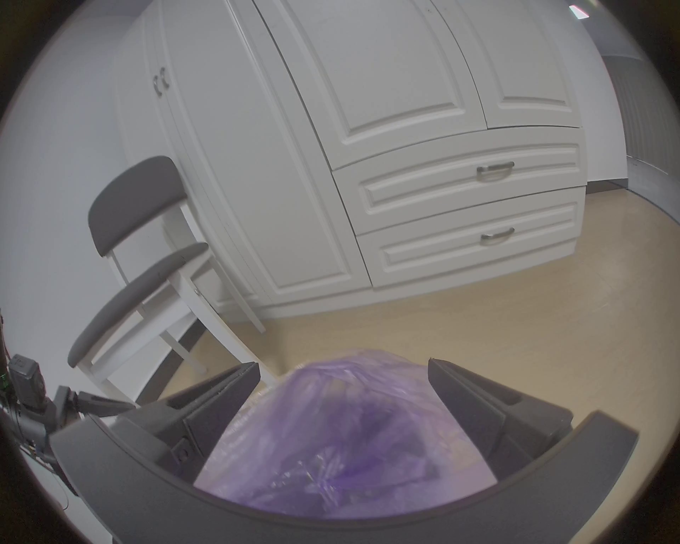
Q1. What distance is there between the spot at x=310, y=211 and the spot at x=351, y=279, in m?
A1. Approx. 0.241 m

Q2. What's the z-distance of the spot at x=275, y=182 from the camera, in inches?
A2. Approx. 17.5 in

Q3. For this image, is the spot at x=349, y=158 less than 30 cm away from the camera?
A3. Nope

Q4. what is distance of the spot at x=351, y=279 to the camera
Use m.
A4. Approx. 0.577 m

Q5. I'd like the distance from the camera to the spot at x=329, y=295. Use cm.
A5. Approx. 64.3 cm

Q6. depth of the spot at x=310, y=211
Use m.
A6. Approx. 0.476 m

